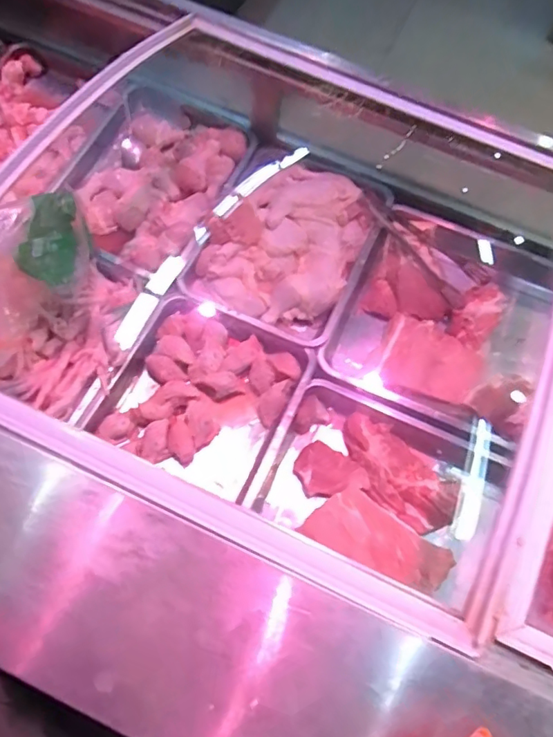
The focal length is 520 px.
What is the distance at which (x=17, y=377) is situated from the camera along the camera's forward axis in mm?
815

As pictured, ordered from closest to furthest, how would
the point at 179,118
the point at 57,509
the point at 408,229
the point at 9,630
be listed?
the point at 9,630, the point at 57,509, the point at 408,229, the point at 179,118

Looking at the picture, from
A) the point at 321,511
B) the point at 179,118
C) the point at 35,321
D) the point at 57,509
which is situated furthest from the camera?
the point at 179,118

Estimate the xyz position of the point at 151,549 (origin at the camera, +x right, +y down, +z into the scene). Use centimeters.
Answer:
(-12.5, 18.0, 51.7)

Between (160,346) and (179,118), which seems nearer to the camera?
(160,346)

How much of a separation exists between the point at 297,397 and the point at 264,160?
50.8cm

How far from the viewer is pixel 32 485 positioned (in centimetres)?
53.6

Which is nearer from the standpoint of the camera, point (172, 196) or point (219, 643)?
point (219, 643)

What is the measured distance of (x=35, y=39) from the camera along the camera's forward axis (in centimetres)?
115.2

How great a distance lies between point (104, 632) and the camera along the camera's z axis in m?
0.486

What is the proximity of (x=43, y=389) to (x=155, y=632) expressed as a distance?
443 millimetres

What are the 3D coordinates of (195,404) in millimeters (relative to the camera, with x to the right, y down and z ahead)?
(-131, 57, 834)

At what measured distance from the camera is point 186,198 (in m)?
1.008

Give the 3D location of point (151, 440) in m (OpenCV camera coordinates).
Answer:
(-0.194, 0.112, 0.802)

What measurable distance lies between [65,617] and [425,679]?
34.4cm

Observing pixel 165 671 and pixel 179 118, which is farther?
pixel 179 118

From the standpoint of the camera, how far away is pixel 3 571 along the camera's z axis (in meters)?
0.497

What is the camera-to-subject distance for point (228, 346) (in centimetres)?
89.1

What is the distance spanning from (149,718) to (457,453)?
58.9 centimetres

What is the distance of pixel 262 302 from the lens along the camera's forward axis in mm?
926

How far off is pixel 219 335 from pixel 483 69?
183.2cm

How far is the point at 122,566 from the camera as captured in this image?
1.665 ft

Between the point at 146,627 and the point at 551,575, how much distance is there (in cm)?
58.3
